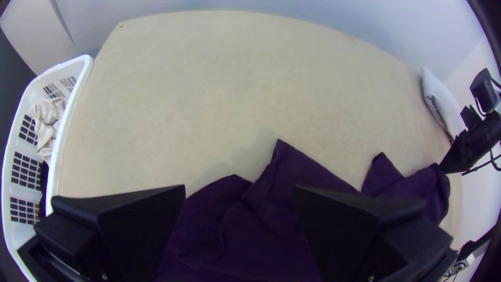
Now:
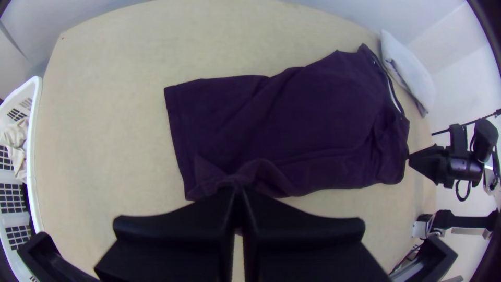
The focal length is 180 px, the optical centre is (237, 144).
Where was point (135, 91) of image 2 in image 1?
[206, 90]
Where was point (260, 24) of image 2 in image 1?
[325, 51]
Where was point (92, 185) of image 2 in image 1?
[136, 179]
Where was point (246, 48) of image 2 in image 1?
[316, 71]
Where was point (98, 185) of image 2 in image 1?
[145, 180]
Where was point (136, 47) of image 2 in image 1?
[208, 49]
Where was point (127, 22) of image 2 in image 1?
[197, 25]
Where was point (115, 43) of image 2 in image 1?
[184, 41]
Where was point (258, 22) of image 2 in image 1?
[324, 49]
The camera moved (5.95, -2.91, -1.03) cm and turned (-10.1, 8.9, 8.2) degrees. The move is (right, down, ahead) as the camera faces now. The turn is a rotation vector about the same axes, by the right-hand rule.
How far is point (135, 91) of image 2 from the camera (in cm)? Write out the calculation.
Same point in image 1: (206, 90)
Lens distortion: too large to triangulate
Depth by eye ≈ 23.0 cm
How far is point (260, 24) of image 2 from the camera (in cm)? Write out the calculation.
Same point in image 1: (325, 51)
Lens distortion: too large to triangulate
Depth by eye ≈ 29.7 cm
